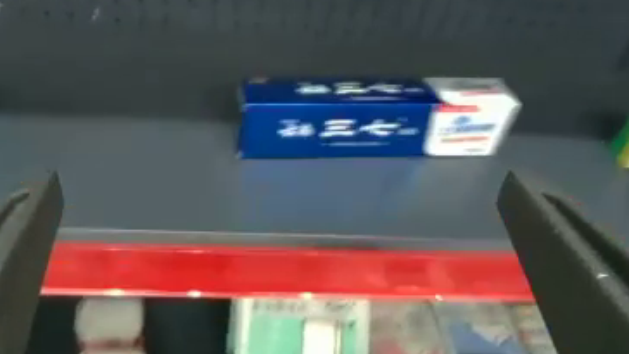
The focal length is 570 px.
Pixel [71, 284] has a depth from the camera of 36.1 cm.
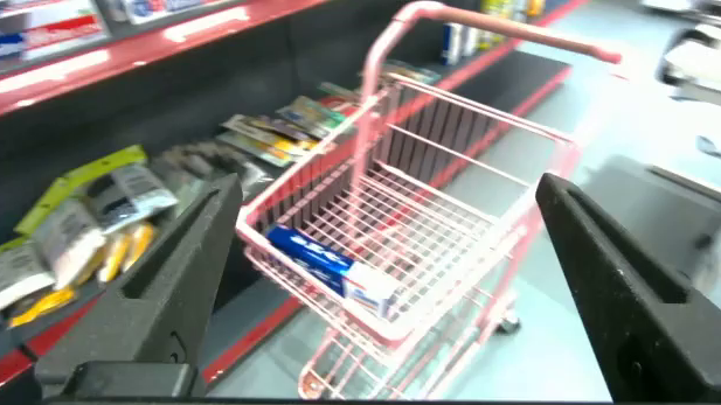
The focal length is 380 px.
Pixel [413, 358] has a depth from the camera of 111.9 cm.
